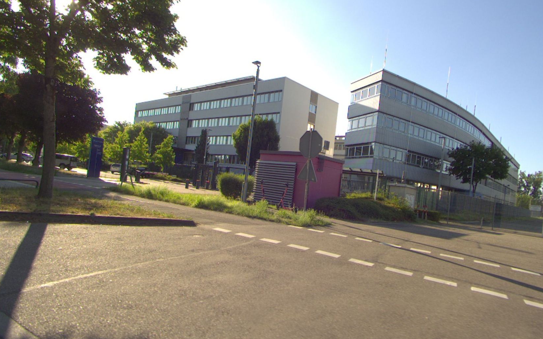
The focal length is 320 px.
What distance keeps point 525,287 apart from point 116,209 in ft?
30.8

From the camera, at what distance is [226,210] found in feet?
37.3

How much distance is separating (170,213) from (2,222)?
3607mm

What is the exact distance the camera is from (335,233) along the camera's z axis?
9045 millimetres

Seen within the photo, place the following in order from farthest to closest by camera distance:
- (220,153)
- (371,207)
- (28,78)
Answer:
(220,153), (28,78), (371,207)

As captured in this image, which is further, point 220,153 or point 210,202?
point 220,153

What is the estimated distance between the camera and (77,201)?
32.6ft

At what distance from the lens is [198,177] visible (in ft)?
123

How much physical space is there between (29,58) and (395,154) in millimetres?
38550

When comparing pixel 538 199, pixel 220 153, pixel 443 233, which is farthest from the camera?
pixel 220 153

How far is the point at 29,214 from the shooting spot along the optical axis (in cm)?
720

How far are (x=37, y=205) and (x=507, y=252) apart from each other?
1270cm

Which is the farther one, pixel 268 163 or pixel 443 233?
pixel 268 163

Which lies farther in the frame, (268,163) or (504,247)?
(268,163)

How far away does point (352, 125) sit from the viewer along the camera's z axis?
1728 inches

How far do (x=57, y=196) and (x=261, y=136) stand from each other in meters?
38.7

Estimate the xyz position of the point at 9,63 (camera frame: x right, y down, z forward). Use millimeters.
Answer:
(-14649, -5709, 18850)

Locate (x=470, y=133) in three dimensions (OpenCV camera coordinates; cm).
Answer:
(3349, -576, 5377)

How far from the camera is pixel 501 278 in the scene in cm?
589

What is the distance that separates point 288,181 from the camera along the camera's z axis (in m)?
17.2

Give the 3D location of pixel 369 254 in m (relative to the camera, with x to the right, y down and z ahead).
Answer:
(2.09, 1.75, 6.78)

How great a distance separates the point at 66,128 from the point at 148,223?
89.3 ft

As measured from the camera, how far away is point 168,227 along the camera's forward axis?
782 cm
